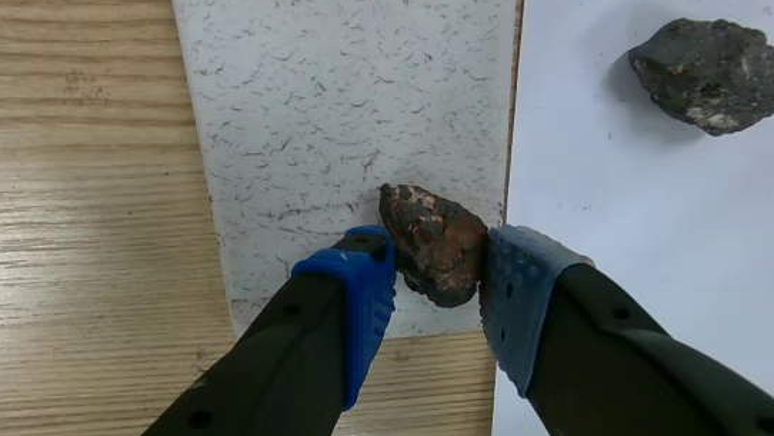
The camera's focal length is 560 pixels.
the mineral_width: 0.02 m
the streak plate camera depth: 0.10 m
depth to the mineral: 0.13 m
